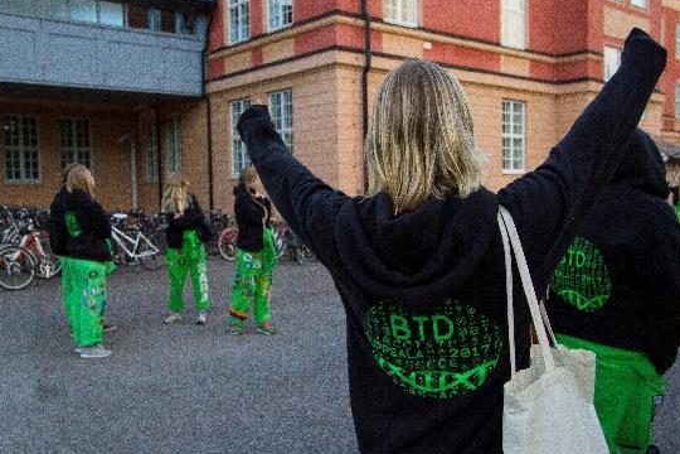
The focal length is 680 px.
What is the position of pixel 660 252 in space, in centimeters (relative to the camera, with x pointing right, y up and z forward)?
(123, -10, 262)

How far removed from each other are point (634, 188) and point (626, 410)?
869 millimetres

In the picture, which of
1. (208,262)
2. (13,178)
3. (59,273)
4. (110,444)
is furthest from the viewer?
(13,178)

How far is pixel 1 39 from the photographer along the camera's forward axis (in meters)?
17.2

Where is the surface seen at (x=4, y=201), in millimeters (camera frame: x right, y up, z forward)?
(-11238, 862, 22466)

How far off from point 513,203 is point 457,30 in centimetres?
1935

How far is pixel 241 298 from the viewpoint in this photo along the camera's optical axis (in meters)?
8.15

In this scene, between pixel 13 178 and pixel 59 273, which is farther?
pixel 13 178

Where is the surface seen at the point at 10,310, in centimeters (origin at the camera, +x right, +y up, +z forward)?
(-486, -124, 991)

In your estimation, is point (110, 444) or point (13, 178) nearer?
point (110, 444)

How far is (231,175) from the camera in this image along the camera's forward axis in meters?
20.6

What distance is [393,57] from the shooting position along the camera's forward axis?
1810 cm

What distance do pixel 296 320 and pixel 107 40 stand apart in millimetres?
13273

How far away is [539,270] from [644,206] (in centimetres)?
141

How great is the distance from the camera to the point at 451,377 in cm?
153

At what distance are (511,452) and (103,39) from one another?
771 inches

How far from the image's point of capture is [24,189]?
75.2ft

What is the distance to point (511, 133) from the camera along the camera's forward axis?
2158 centimetres

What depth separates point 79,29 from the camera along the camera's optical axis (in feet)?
60.1

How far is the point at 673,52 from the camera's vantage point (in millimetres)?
41548

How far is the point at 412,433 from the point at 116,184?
82.0 ft

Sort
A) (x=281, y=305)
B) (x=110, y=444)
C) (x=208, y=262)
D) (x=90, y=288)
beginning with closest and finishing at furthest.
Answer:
(x=110, y=444)
(x=90, y=288)
(x=281, y=305)
(x=208, y=262)

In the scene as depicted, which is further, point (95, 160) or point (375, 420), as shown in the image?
point (95, 160)
